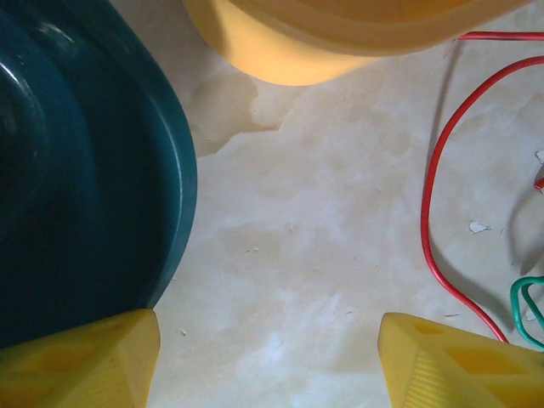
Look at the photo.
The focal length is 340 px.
Tell me the distance from the camera to the surface at (178, 170). Tell me briefly. Answer: Approximately 0.095 m.
Tell me the distance from the camera to the surface at (121, 159). Tell me briefly. Answer: Approximately 0.107 m.
Tell me the distance from the camera to the teal bowl located at (86, 170). Tell me briefly. Answer: Approximately 0.111 m.
Tell me the distance from the camera to the surface at (376, 327). Tell me briefly. Answer: Approximately 0.144 m.
